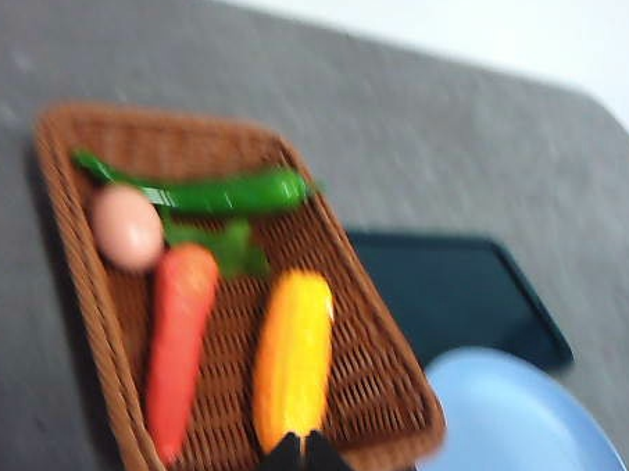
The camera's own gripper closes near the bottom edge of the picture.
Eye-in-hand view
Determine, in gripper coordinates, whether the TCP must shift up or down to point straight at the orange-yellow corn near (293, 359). Down.
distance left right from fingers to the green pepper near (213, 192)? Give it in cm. Left: 6.6 centimetres.
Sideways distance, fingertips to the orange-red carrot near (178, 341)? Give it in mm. Left: 74 millimetres.
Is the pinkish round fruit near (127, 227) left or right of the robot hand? Left.
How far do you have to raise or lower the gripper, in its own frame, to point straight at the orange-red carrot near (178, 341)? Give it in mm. Down: 81 millimetres.
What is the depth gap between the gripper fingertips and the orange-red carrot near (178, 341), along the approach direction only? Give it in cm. 22.8 centimetres.
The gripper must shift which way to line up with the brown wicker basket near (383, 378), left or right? Right.
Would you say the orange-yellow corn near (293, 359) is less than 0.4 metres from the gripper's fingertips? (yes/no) Yes.
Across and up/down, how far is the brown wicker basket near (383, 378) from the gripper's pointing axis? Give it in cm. Right: 5.1 centimetres and down: 12.3 centimetres.
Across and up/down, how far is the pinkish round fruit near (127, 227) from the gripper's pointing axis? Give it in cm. Left: 11.1 centimetres and down: 2.6 centimetres.
